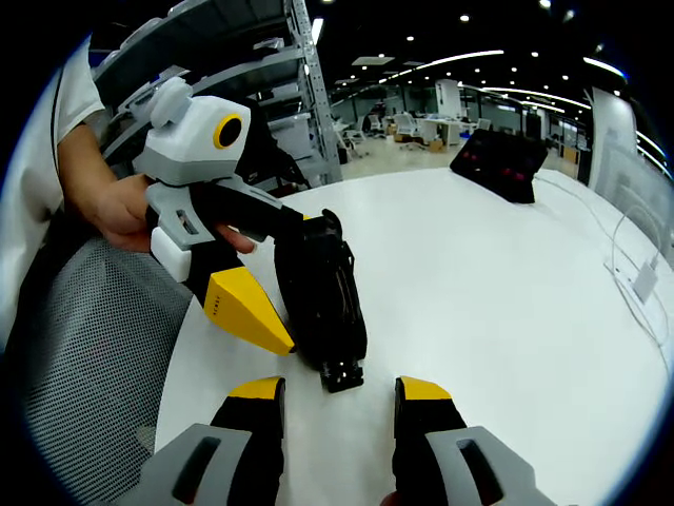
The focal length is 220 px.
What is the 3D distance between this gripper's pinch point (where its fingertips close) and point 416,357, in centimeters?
5.4

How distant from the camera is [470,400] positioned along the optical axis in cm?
11.0

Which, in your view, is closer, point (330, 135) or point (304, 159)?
point (330, 135)

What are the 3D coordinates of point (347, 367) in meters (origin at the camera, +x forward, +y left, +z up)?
(0.133, -0.005, -0.063)

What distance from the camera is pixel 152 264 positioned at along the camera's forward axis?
0.221 m

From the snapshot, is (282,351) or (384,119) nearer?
(282,351)

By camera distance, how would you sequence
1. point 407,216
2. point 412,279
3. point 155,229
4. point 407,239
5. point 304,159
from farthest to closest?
point 304,159
point 407,216
point 407,239
point 412,279
point 155,229

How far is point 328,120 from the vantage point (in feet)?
2.307

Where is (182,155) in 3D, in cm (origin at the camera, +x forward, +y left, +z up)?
(9.2, 9.0, 6.4)

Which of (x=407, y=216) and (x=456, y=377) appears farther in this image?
(x=407, y=216)

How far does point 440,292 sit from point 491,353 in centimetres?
7.3

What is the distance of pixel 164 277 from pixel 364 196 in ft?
1.121

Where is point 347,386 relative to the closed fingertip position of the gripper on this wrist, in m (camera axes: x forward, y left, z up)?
(0.007, -0.001, -0.016)

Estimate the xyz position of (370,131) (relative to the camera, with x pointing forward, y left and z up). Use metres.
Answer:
(4.328, -0.685, 3.092)

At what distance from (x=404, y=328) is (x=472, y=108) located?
6013 millimetres

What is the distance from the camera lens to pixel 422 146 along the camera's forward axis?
3381 mm

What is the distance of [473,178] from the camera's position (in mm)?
387

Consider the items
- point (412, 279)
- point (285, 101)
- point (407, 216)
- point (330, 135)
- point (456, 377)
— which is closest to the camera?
point (456, 377)

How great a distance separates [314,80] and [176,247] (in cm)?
83.9

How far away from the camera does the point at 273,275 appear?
253mm

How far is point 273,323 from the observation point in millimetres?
91

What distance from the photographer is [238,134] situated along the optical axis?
0.397 feet

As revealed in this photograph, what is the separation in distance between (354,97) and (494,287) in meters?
5.916

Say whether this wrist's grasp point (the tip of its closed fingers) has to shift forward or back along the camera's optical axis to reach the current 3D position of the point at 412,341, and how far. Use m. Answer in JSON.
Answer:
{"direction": "forward", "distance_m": 0.030}

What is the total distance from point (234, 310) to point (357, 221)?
242 millimetres

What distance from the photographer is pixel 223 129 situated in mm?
105

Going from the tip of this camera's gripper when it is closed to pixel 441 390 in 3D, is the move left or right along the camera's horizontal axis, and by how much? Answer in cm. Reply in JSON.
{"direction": "right", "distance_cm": 4.3}
